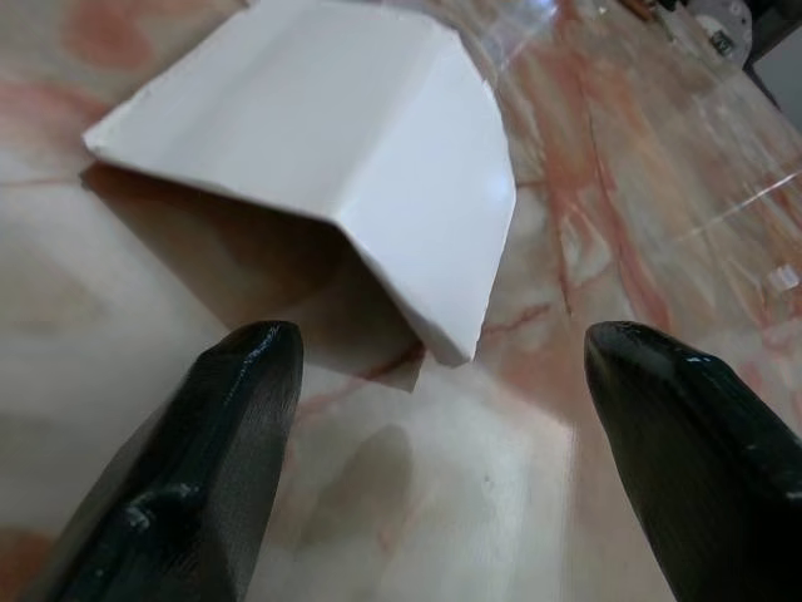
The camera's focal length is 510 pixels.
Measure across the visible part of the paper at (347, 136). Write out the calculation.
Actual span ≈ 10.4 cm
Endpoints: (197, 47), (507, 231)
Span in pixels = √((507 − 197)² + (231 − 47)²) = 360 px
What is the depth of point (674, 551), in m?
0.071
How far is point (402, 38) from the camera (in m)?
0.143
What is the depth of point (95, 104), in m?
0.120
